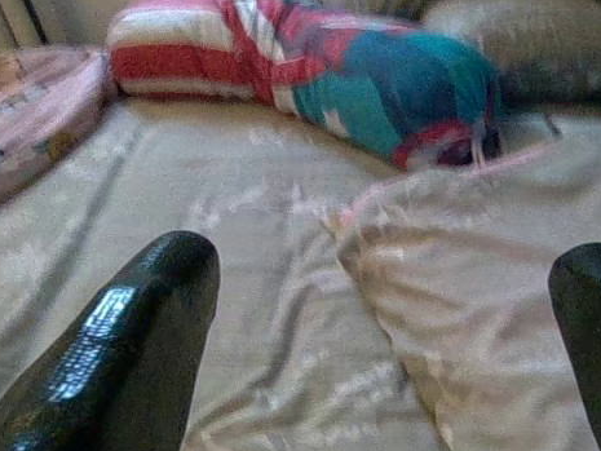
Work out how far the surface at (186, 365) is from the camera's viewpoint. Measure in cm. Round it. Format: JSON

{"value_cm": 9}

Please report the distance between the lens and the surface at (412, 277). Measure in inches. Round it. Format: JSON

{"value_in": 19}

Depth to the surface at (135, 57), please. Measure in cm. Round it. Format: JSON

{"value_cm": 105}

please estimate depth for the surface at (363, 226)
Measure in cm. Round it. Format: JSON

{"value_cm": 57}

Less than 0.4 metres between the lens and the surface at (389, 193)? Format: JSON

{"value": false}

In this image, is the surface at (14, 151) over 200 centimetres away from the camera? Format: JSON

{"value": false}

